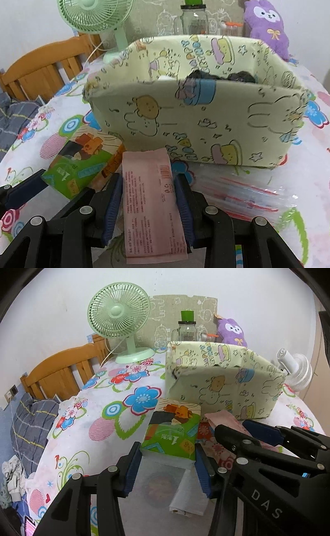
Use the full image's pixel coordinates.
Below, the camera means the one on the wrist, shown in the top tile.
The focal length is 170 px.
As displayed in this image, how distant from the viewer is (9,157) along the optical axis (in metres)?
0.226

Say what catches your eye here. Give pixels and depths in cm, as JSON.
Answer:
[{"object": "purple plush toy", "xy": [267, 22], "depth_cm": 33.9}, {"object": "tissue pack", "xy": [84, 159], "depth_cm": 12.9}, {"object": "pale yellow fabric bin", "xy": [198, 124], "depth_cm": 13.5}, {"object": "flat pink packet", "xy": [150, 200], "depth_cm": 10.7}]

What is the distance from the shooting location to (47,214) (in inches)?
5.79

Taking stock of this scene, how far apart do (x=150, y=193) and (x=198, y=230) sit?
5.0 cm

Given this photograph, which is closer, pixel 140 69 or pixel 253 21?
pixel 140 69

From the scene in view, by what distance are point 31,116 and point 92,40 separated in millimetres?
522

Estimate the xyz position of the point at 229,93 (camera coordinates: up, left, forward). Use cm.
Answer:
(2.7, -4.5, 10.7)

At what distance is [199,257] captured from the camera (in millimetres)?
111

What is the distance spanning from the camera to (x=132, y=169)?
123mm

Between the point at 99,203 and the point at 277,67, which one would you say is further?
the point at 277,67

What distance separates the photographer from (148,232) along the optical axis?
9.2cm

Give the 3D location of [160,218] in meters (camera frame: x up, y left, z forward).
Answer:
(-0.055, 0.002, 0.099)

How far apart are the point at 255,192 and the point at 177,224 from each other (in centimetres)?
9.6

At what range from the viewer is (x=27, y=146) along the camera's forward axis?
0.244 metres

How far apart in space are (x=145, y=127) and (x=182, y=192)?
0.233 feet

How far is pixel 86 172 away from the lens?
122mm

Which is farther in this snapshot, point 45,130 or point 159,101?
point 45,130

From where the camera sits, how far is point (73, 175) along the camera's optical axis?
0.119 metres
